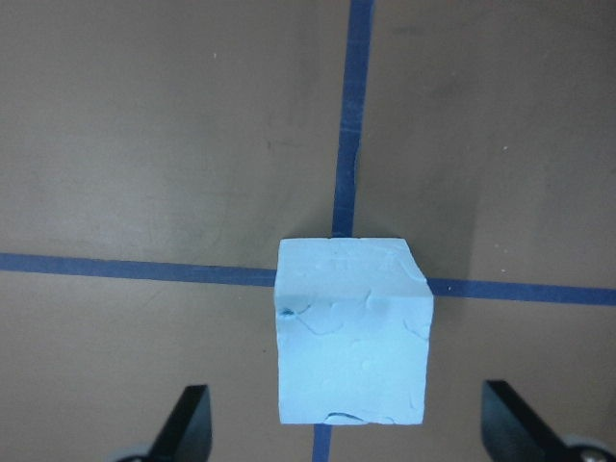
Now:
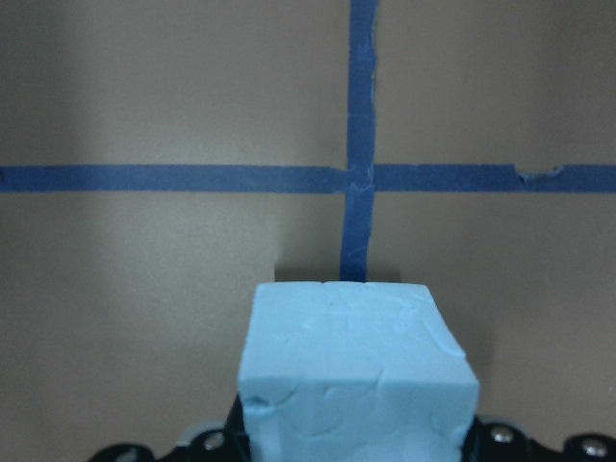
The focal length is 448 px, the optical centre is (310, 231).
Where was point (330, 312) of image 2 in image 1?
moved
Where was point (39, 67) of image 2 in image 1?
out of view
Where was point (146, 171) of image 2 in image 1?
out of view
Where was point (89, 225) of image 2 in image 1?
out of view
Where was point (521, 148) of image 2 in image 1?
out of view
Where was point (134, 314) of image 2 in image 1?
out of view
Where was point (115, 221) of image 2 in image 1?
out of view
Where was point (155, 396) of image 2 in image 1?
out of view
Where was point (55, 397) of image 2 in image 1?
out of view
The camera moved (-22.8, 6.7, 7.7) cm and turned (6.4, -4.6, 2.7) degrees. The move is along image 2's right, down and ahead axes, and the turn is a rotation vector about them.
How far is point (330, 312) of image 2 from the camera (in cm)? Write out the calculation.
Same point in image 1: it moved, so can't triangulate
Depth ≈ 14.2 cm
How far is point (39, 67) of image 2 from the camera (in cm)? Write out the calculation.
Same point in image 1: out of view, so can't triangulate
Depth ≈ 16.1 cm
